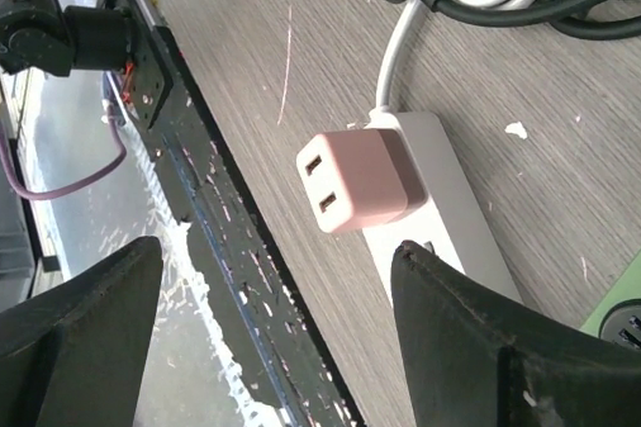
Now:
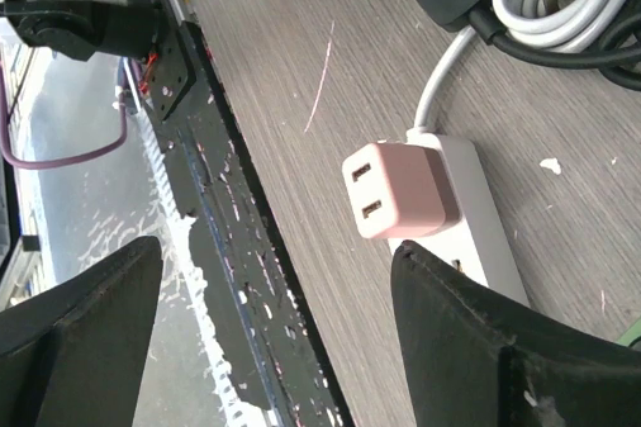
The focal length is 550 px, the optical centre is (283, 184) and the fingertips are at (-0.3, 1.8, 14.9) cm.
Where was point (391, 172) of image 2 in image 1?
[342, 162]
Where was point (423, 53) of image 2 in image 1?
[378, 28]
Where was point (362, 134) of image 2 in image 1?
[332, 120]
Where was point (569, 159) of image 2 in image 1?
[533, 121]
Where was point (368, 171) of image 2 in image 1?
[319, 163]
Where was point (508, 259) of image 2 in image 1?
[485, 233]
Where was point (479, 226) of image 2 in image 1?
[448, 204]
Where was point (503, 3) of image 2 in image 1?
out of view
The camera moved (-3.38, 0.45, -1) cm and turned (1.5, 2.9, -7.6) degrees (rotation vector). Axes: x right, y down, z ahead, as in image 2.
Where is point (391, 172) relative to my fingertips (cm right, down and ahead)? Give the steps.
Same point in image 1: (342, 162)
Lens distortion: small
Corrected for the turn = (342, 162) rotated by (-1.5, -2.9, 7.6) degrees = (315, 183)
Parallax in x = 315 - 391 = -76 px
Pixels from centre = 315 - 283 = 32 px
Depth = (focal length × move right - pixels from centre × move ahead) / parallax = (550 × (-3.38) - 32 × (-1)) / (-76) = (-1859 - (-32)) / (-76) = -1827 / (-76) = 24.0 cm
Right of the camera = (x - centre x) × depth / focal length = (391 - 283) × 24.0 / 550 = 4.7 cm
Down from the camera = (y - centre y) × depth / focal length = (172 - 184) × 24.0 / 550 = -0.5 cm
From the fingertips = (right, down, depth) - fingertips = (4.7, -0.5, 24.0) - (-0.3, 1.8, 14.9) = (5.0, -2.3, 9.1) cm
Is that point where the fingertips would close? no
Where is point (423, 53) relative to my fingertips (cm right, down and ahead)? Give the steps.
Same point in image 1: (378, 28)
Lens distortion: small
Corrected for the turn = (378, 28) rotated by (-1.5, -2.9, 7.6) degrees = (368, 56)
Parallax in x = 368 - 423 = -55 px
Pixels from centre = 368 - 283 = 85 px
Depth = (focal length × move right - pixels from centre × move ahead) / parallax = (550 × (-3.38) - 85 × (-1)) / (-55) = (-1859 - (-85)) / (-55) = -1774 / (-55) = 32.3 cm
Right of the camera = (x - centre x) × depth / focal length = (423 - 283) × 32.3 / 550 = 8.2 cm
Down from the camera = (y - centre y) × depth / focal length = (53 - 184) × 32.3 / 550 = -7.7 cm
From the fingertips = (right, down, depth) - fingertips = (8.2, -7.7, 32.3) - (-0.3, 1.8, 14.9) = (8.5, -9.5, 17.4) cm
Is that point where the fingertips would close? no
